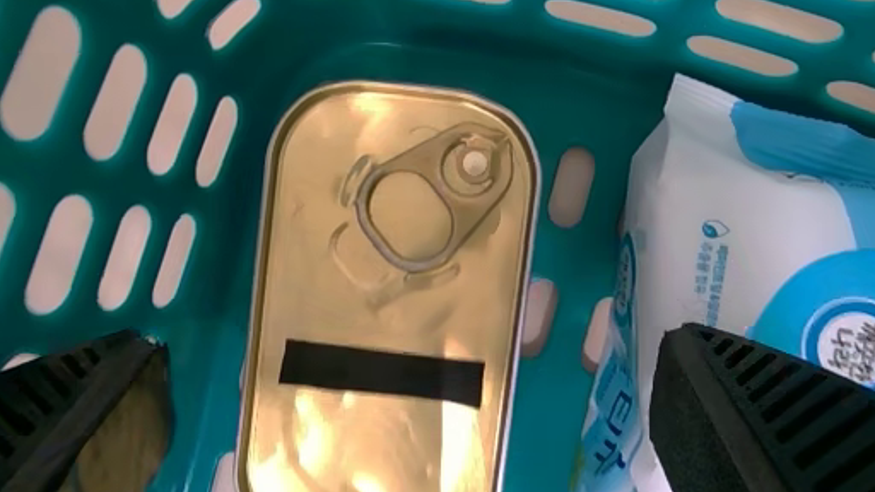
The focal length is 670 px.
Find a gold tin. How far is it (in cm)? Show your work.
Position in the image: (381, 479)
Edge pixels: (251, 314), (516, 344)
Apparent size = sqrt((516 - 251)^2 + (344 - 314)^2) = 267 px
True size: about 5.6 cm
Distance from the camera = focal length * true size / apparent size = 670 * 5.6 / 267 = 14.1 cm
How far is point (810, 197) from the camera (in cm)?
13.5
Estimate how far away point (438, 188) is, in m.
0.137
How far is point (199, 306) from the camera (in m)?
0.174
